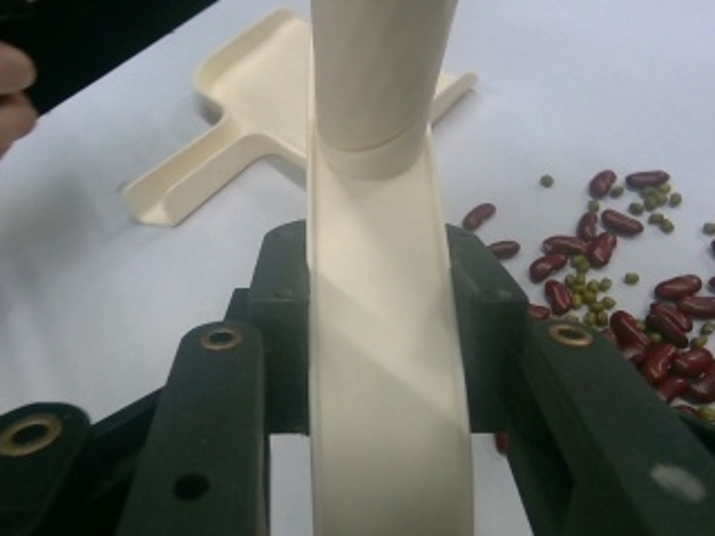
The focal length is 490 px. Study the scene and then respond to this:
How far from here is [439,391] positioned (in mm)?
77

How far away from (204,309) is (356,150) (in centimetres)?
16.5

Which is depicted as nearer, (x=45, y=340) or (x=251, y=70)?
(x=45, y=340)

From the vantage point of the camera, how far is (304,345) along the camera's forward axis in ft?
0.258

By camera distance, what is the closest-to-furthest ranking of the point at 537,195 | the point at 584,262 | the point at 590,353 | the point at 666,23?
the point at 590,353 < the point at 584,262 < the point at 537,195 < the point at 666,23

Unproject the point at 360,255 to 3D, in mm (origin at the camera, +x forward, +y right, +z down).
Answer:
(88, 1, -2)

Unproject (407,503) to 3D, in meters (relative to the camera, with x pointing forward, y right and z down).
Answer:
(0.071, 0.007, 0.034)

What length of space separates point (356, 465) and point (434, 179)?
0.179 ft

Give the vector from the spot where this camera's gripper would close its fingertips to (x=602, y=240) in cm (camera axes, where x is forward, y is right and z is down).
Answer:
(8.8, 9.6, -1.8)

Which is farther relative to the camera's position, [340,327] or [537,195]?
[537,195]

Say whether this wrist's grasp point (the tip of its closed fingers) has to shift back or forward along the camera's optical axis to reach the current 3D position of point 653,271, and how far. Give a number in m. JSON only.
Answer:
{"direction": "forward", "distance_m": 0.080}

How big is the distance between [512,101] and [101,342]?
0.811 feet

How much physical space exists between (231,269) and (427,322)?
0.178 meters

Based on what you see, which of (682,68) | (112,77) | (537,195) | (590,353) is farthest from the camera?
(112,77)

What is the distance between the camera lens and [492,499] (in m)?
0.160

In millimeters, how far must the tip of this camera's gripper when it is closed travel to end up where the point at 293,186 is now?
166

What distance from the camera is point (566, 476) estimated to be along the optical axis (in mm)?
65

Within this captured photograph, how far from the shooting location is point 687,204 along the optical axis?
205mm

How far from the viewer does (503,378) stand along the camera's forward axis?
81 mm

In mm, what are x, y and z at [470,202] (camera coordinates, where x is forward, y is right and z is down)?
(232, 53, -31)

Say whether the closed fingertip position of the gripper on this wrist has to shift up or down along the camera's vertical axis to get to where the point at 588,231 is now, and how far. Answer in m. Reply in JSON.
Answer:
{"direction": "up", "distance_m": 0.022}

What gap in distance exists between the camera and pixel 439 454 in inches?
2.89

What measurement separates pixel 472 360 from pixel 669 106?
222 millimetres

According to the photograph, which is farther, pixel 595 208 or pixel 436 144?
pixel 436 144

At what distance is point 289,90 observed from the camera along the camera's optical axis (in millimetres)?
315

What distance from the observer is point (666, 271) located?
0.191 m
